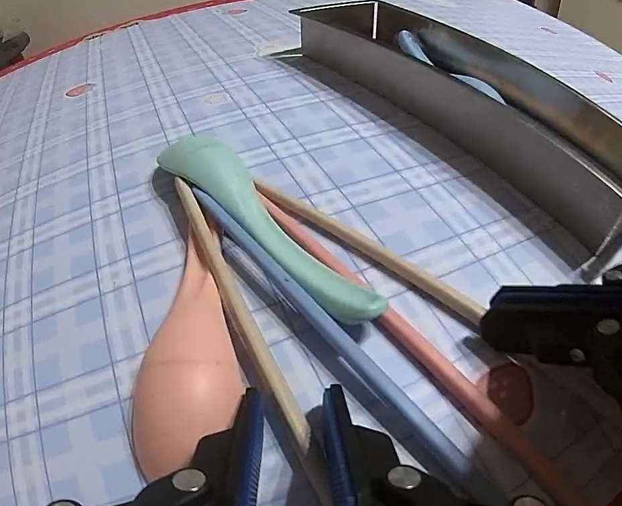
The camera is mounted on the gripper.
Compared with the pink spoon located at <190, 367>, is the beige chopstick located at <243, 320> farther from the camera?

yes

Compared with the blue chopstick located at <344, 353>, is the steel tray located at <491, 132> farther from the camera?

yes

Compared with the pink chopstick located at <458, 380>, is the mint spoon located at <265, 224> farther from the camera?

yes

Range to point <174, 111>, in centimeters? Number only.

26.2

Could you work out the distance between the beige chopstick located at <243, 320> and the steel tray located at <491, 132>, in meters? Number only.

0.163

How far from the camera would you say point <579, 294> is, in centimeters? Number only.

11.6

